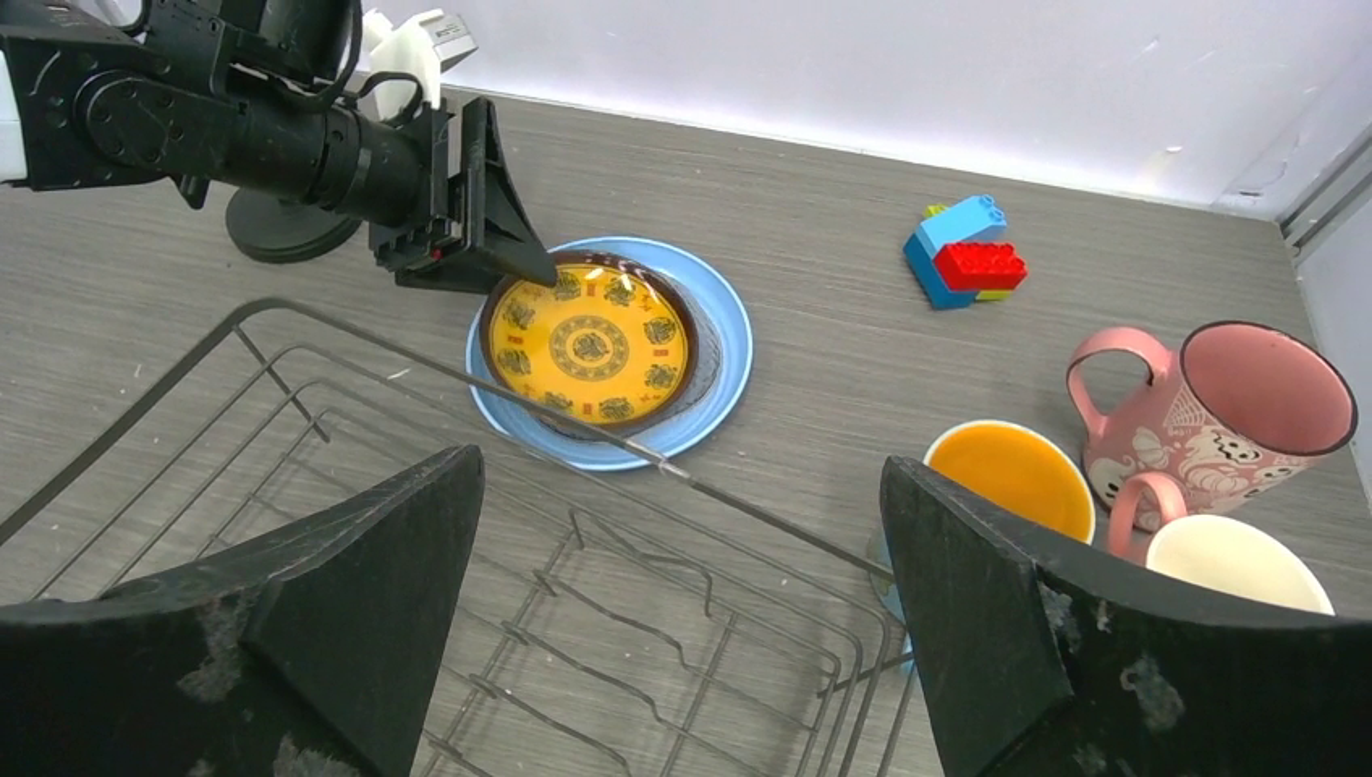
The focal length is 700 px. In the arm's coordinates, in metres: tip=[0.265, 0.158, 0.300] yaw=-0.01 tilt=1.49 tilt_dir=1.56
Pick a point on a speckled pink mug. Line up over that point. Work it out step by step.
Speckled pink mug: pixel (1246, 399)
Spot straight below the gripper: (692, 714)
Offset right in the image ≈ 0.315 m
Offset up in the image ≈ 0.147 m
Image right, in the arm's axes = (cos(yaw), sin(yaw)) = (cos(-0.01), sin(-0.01)) = (1.000, -0.010)
Image up, in the arm's axes = (-sin(yaw), cos(yaw)) = (0.010, 1.000)
Move = offset right × image right + offset up × image up = 0.315 × (1.000, -0.010) + 0.147 × (0.010, 1.000) = (0.316, 0.144) m
Goal = tip + move = (0.265, 0.158) + (0.316, 0.144) = (0.581, 0.302) m
Length of the move = √(0.316² + 0.144²) = 0.347 m
Lined up before moving (within 0.02 m)? 0.347 ≥ 0.02, so no
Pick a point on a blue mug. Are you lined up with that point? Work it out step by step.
Blue mug: pixel (1013, 468)
Spot straight below the gripper: (692, 714)
Offset right in the image ≈ 0.170 m
Offset up in the image ≈ 0.104 m
Image right, in the arm's axes = (cos(yaw), sin(yaw)) = (cos(-0.01), sin(-0.01)) = (1.000, -0.010)
Image up, in the arm's axes = (-sin(yaw), cos(yaw)) = (0.010, 1.000)
Move = offset right × image right + offset up × image up = 0.170 × (1.000, -0.010) + 0.104 × (0.010, 1.000) = (0.171, 0.102) m
Goal = tip + move = (0.265, 0.158) + (0.171, 0.102) = (0.436, 0.260) m
Length of the move = √(0.171² + 0.102²) = 0.199 m
Lined up (within 0.02 m)? 0.199 ≥ 0.02, so no
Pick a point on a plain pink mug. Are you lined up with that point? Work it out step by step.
Plain pink mug: pixel (1223, 567)
Spot straight below the gripper: (692, 714)
Offset right in the image ≈ 0.261 m
Offset up in the image ≈ 0.050 m
Image right, in the arm's axes = (cos(yaw), sin(yaw)) = (cos(-0.01), sin(-0.01)) = (1.000, -0.010)
Image up, in the arm's axes = (-sin(yaw), cos(yaw)) = (0.010, 1.000)
Move = offset right × image right + offset up × image up = 0.261 × (1.000, -0.010) + 0.050 × (0.010, 1.000) = (0.262, 0.047) m
Goal = tip + move = (0.265, 0.158) + (0.262, 0.047) = (0.527, 0.205) m
Length of the move = √(0.262² + 0.047²) = 0.266 m
Lined up (within 0.02 m)? 0.266 ≥ 0.02, so no
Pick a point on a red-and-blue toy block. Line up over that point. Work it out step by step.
Red-and-blue toy block: pixel (966, 250)
Spot straight below the gripper: (692, 714)
Offset right in the image ≈ 0.207 m
Offset up in the image ≈ 0.314 m
Image right, in the arm's axes = (cos(yaw), sin(yaw)) = (cos(-0.01), sin(-0.01)) = (1.000, -0.010)
Image up, in the arm's axes = (-sin(yaw), cos(yaw)) = (0.010, 1.000)
Move = offset right × image right + offset up × image up = 0.207 × (1.000, -0.010) + 0.314 × (0.010, 1.000) = (0.210, 0.312) m
Goal = tip + move = (0.265, 0.158) + (0.210, 0.312) = (0.475, 0.470) m
Length of the move = √(0.210² + 0.312²) = 0.376 m
Lined up before moving (within 0.02 m)? 0.376 ≥ 0.02, so no
